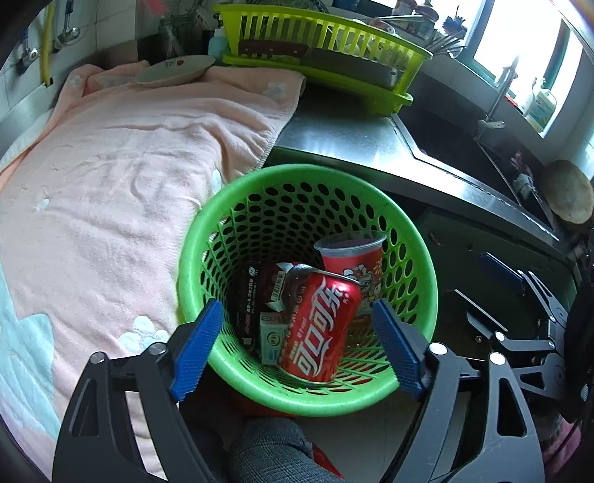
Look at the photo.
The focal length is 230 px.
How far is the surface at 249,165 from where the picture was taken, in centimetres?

25.1 centimetres

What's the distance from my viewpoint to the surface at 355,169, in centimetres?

28.2 centimetres

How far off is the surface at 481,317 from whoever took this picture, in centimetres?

10.3 centimetres

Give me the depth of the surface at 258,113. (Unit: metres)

0.269 metres

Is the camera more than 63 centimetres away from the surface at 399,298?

Nope

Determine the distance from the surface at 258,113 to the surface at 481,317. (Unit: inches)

12.5 inches

